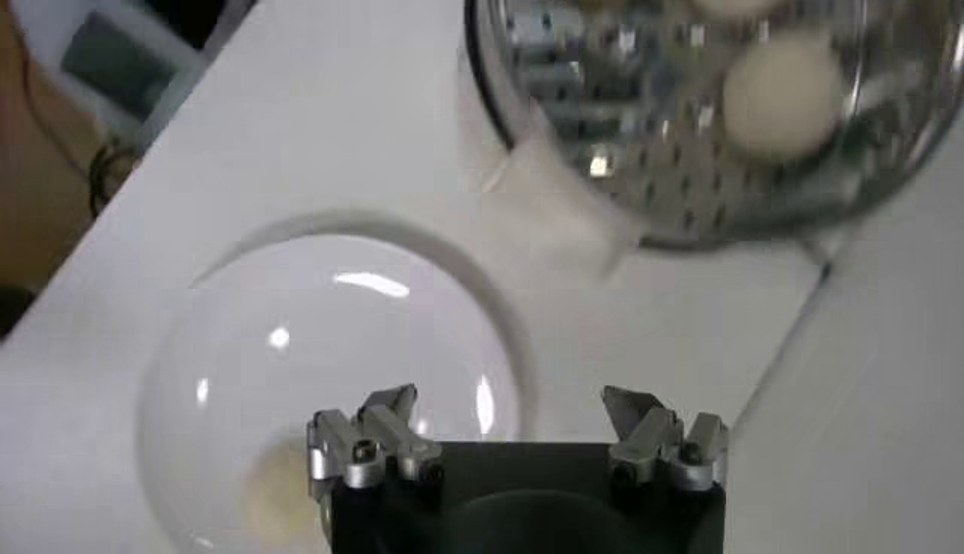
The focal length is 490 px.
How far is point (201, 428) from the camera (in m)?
0.421
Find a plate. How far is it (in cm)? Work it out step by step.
Pixel: (333, 318)
Edges: (142, 482), (470, 295)
Span in pixels = sqrt((470 - 142)^2 + (482 - 295)^2) = 378 px
Real span ≈ 32.0 cm
Distance = focal length * real span / span in pixels = 490 * 32.0 / 378 = 41.5 cm
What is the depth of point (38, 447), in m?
0.405
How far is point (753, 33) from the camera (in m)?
0.325
